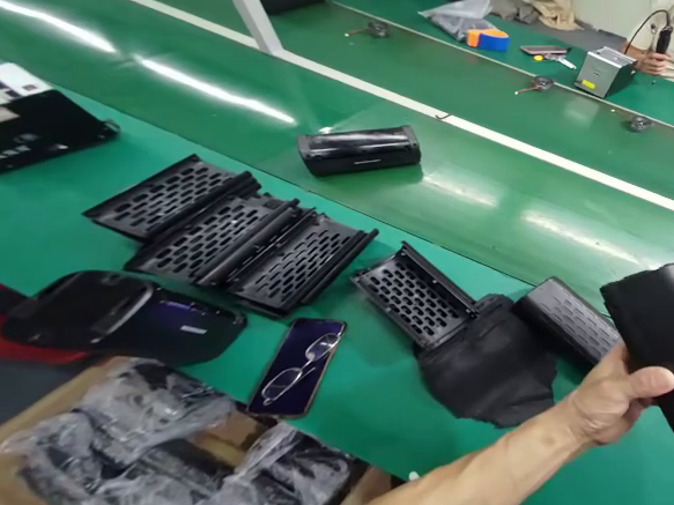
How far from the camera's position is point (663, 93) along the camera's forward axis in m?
0.884

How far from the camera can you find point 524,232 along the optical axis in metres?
0.716

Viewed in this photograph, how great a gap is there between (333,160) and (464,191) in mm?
281

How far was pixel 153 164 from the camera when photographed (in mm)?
1014

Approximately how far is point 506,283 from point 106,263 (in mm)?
647

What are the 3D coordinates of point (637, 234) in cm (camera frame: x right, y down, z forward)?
(61.0, -3.0, 64.0)

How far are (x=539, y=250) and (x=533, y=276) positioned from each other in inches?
3.27

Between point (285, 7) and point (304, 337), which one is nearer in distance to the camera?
point (304, 337)

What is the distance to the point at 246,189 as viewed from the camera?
32.43 inches

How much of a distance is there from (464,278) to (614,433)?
1.370 feet

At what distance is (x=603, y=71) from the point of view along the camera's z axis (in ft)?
2.674

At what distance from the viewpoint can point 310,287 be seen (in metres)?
0.690

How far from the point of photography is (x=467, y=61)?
1.092 meters

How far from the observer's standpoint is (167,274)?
79.5 cm

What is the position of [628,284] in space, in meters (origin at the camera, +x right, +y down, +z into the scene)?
(0.239, 0.050, 0.268)

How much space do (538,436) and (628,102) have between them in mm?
1215

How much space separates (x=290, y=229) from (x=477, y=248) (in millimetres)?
324

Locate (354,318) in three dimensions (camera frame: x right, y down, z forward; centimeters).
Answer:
(3.3, 15.3, 73.6)

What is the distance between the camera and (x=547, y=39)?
48.16 inches
